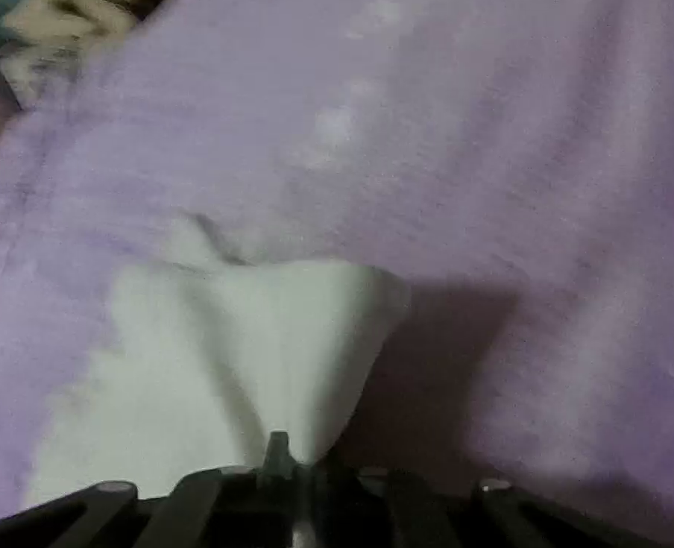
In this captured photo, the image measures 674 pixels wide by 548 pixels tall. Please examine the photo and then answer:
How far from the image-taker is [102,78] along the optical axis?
130.6 cm

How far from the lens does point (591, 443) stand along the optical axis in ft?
0.385

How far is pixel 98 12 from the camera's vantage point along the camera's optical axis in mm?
1641

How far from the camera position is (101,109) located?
3.451ft

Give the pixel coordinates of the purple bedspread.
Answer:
(515,133)

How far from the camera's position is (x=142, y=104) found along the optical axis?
719 mm

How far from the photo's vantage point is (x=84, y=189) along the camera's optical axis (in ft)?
2.432

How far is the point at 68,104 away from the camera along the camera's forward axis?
4.634 ft

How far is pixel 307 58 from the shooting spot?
37.7 cm

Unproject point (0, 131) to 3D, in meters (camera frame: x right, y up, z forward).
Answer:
(-1.169, 0.534, 1.666)

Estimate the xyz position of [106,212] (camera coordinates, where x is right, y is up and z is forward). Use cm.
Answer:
(-25.1, 7.2, 57.3)
